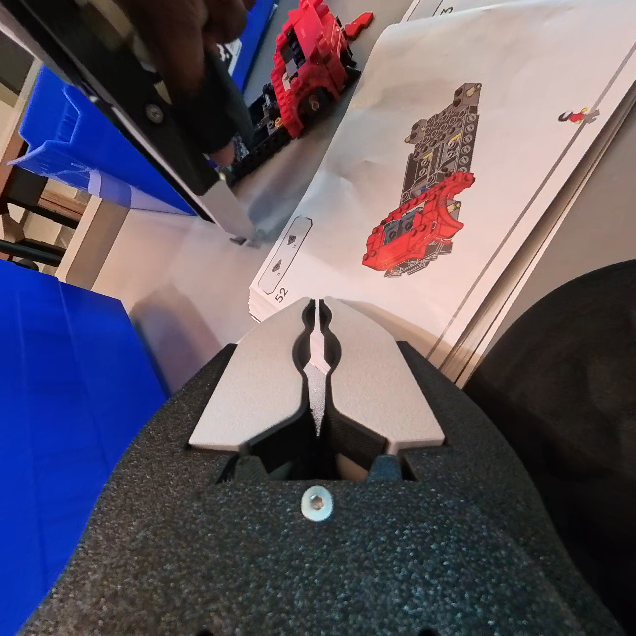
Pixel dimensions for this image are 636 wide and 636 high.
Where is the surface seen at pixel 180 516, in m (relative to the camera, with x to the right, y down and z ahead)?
(-0.025, 0.036, 0.048)

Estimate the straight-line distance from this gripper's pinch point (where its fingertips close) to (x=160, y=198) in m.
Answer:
0.176

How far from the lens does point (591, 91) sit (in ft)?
0.315

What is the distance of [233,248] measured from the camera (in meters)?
0.209

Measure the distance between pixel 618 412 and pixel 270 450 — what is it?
0.306 ft

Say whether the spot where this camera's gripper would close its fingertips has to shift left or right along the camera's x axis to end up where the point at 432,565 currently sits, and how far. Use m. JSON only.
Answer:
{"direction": "right", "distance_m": 0.018}

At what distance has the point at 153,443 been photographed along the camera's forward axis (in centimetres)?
6.4

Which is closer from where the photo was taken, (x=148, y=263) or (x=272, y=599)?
(x=272, y=599)

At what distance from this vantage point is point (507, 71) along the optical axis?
0.377ft

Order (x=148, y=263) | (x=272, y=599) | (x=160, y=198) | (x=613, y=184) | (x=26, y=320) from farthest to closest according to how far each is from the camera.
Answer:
(x=148, y=263), (x=160, y=198), (x=26, y=320), (x=613, y=184), (x=272, y=599)

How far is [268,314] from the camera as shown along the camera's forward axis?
172 millimetres

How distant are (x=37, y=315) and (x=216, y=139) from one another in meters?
0.173

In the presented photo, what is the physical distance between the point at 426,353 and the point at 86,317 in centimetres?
25.3

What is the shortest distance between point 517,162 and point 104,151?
24.1cm

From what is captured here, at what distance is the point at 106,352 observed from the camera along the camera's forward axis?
196mm

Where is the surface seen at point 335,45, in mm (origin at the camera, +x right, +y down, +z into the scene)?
(10, -160, 157)

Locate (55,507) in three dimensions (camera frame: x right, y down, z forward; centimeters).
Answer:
(-10.4, 7.5, 10.6)

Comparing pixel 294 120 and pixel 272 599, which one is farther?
pixel 294 120

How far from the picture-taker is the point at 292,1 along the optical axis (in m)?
0.242

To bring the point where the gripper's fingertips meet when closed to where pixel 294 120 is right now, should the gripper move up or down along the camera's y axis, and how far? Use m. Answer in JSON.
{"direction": "up", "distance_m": 0.125}

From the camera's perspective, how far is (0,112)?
3.535 metres

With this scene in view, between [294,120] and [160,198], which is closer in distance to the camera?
[294,120]

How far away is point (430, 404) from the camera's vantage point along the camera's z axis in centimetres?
7.3

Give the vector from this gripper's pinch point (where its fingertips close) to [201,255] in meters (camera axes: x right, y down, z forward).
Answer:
(-0.101, -0.045, 0.087)

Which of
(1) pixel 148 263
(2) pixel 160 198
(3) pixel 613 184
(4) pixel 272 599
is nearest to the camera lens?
(4) pixel 272 599

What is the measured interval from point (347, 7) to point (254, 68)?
99 millimetres

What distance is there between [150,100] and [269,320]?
90 millimetres
